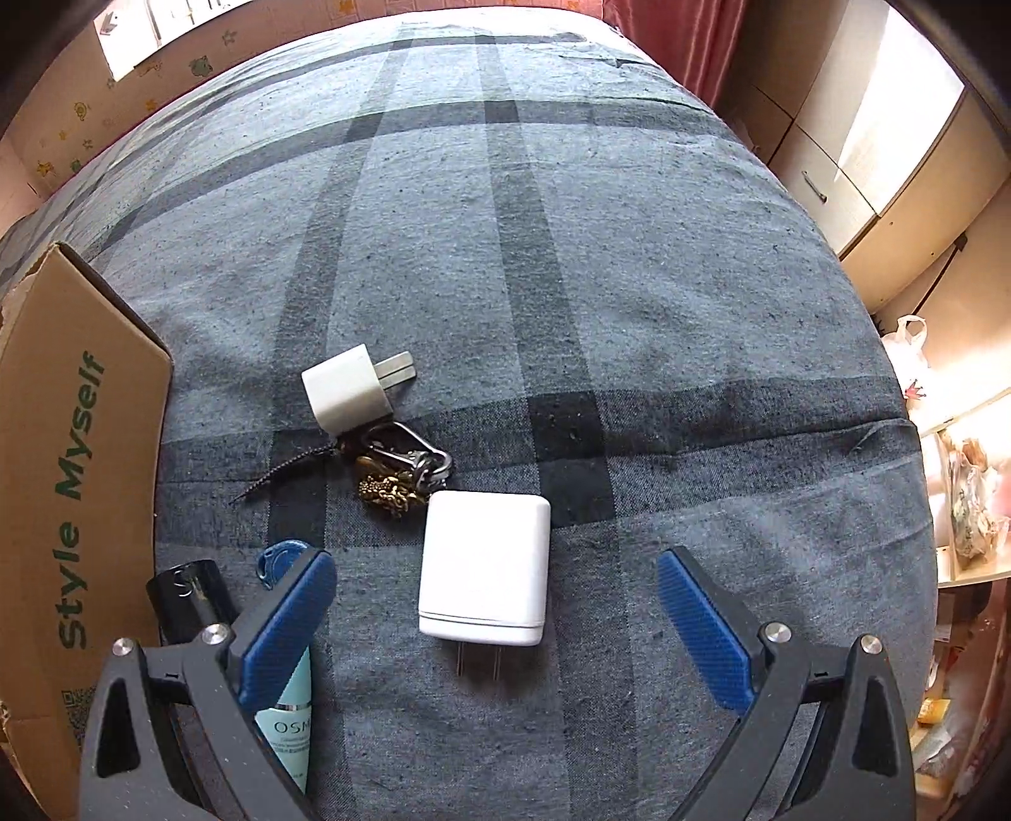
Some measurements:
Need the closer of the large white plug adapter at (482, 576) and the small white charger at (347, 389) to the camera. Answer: the large white plug adapter
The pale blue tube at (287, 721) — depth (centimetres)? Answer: 10.1 centimetres
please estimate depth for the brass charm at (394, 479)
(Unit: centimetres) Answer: 14.2 centimetres
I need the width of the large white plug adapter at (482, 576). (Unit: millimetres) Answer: 41 millimetres
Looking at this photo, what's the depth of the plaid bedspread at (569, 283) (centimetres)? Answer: 17.5 centimetres
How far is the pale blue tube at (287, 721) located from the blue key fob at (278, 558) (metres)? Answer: 0.067 metres
